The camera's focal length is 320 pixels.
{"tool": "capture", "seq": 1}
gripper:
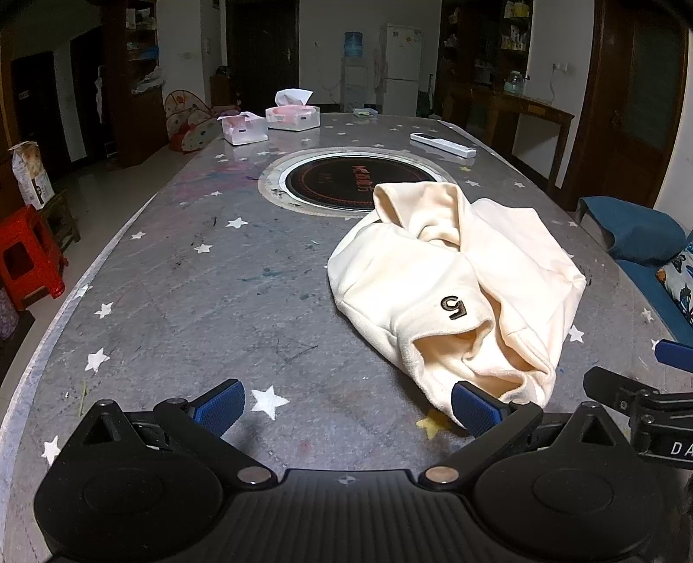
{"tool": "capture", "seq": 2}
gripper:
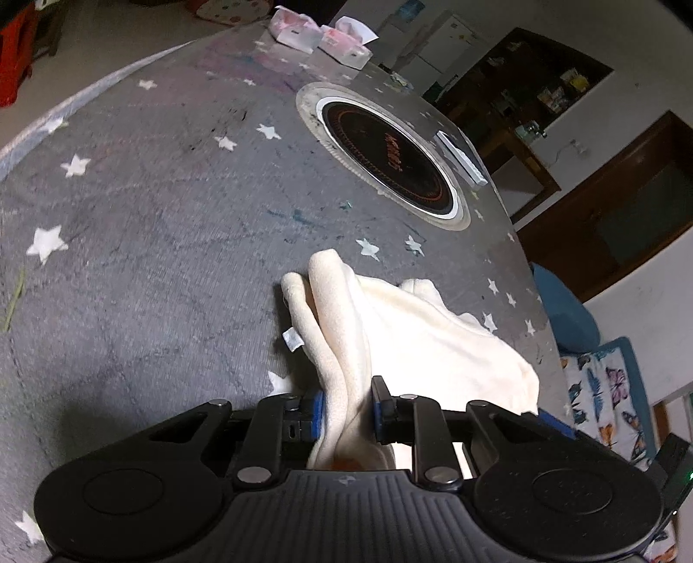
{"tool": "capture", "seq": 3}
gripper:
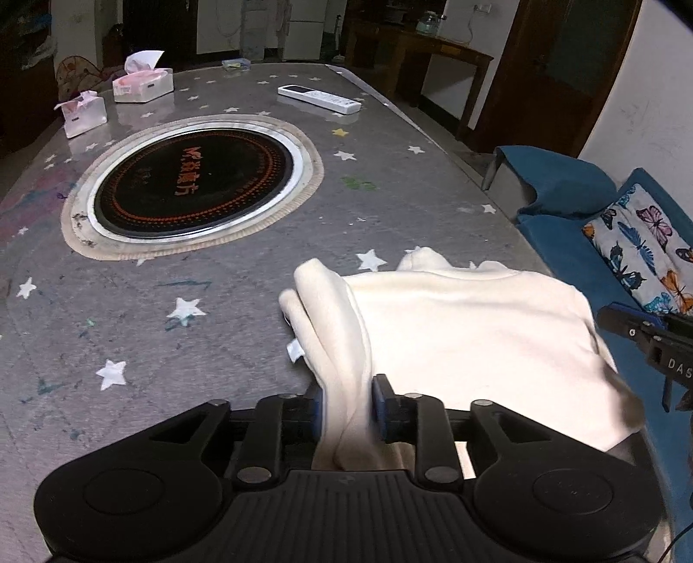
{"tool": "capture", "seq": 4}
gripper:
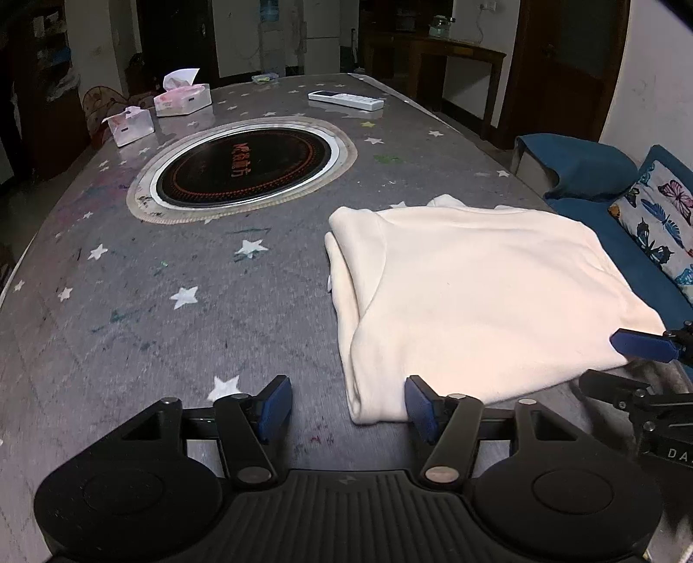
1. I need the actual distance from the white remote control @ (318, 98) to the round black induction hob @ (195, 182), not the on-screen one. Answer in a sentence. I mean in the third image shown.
Measured point to point, the white remote control @ (318, 98) and the round black induction hob @ (195, 182) are 11.3 inches apart.
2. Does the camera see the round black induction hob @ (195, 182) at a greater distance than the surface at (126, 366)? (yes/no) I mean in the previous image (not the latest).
Yes.
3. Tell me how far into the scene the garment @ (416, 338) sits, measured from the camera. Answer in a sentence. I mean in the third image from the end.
The garment @ (416, 338) sits 8.1 inches from the camera.
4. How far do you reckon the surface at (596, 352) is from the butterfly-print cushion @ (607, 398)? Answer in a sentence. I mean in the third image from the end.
The distance separating the surface at (596, 352) and the butterfly-print cushion @ (607, 398) is roughly 10.7 inches.
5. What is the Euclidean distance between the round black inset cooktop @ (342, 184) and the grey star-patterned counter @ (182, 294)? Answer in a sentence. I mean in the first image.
The distance of the round black inset cooktop @ (342, 184) from the grey star-patterned counter @ (182, 294) is about 11.7 inches.
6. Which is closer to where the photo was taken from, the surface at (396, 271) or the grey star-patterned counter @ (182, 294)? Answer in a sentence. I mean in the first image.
From the camera's viewpoint, the closer of the surface at (396, 271) and the grey star-patterned counter @ (182, 294) is the surface at (396, 271).
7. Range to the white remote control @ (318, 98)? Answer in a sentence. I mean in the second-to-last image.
The z-distance from the camera to the white remote control @ (318, 98) is 17.8 inches.
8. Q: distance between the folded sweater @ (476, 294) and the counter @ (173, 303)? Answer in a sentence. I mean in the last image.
A straight line from the folded sweater @ (476, 294) to the counter @ (173, 303) would be 8.4 inches long.
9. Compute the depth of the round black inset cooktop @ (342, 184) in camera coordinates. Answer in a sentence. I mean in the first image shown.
Relative to the camera, the round black inset cooktop @ (342, 184) sits at a depth of 18.2 inches.
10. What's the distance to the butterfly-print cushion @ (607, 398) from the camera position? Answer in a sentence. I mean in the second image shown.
Relative to the camera, the butterfly-print cushion @ (607, 398) sits at a depth of 43.8 inches.
